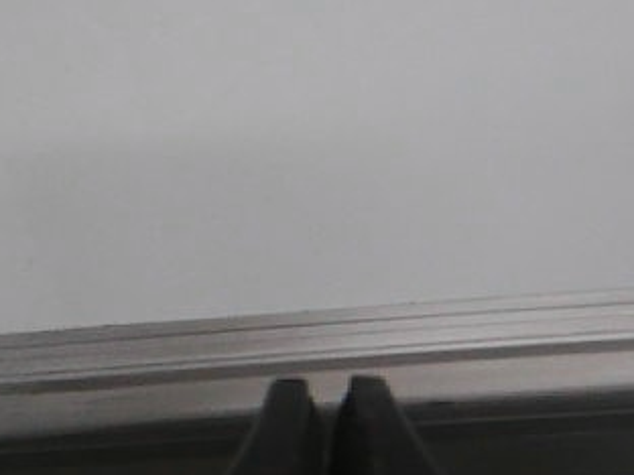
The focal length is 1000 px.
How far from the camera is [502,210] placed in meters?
0.191

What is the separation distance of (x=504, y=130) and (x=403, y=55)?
25 mm

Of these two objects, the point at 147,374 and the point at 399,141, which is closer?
the point at 147,374

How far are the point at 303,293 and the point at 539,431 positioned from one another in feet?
0.163

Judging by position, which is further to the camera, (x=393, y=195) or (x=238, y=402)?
(x=393, y=195)

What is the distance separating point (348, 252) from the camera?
0.192 meters

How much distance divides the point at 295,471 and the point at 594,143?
0.120 m

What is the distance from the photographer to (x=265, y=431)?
0.098 metres

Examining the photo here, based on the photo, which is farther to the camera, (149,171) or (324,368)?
(149,171)

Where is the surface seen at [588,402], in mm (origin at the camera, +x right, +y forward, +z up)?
(45, 169, -27)

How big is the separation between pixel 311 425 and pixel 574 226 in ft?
0.341

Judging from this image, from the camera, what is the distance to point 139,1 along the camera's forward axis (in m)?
0.199

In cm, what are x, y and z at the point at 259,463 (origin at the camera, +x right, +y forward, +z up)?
(-0.5, 9.2, -2.0)

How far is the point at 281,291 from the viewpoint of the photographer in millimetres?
192

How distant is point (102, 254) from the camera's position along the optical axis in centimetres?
19.5

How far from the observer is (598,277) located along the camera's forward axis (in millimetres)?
188

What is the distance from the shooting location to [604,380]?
6.68 inches

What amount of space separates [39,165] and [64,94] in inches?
0.59

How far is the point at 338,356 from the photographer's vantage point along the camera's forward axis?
175 millimetres

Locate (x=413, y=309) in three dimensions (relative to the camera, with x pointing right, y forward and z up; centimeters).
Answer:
(1.8, 18.4, -1.3)
